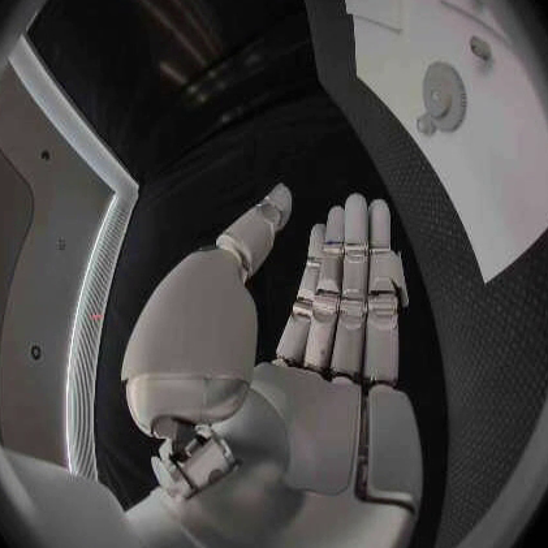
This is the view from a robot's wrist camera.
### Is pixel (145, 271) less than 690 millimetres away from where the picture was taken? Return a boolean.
False

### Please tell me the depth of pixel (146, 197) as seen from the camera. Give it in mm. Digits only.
1234

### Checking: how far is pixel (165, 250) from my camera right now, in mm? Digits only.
863

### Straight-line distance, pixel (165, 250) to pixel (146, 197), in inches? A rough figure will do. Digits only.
30

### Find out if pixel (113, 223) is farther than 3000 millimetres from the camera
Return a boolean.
False

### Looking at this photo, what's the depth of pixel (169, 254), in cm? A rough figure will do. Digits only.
84

